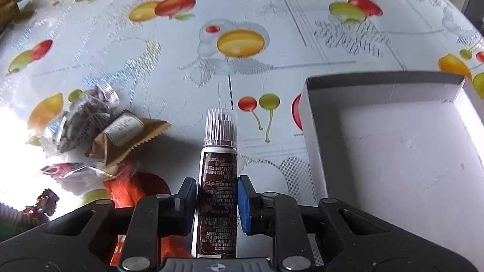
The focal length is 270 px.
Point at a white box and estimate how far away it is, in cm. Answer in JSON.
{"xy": [405, 138], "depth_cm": 20.0}
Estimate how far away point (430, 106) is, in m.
0.21
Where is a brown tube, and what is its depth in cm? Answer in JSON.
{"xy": [217, 193], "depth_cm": 12.5}
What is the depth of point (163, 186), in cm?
21.0
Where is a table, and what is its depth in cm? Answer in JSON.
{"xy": [248, 14], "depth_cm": 33.8}
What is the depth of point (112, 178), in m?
0.21
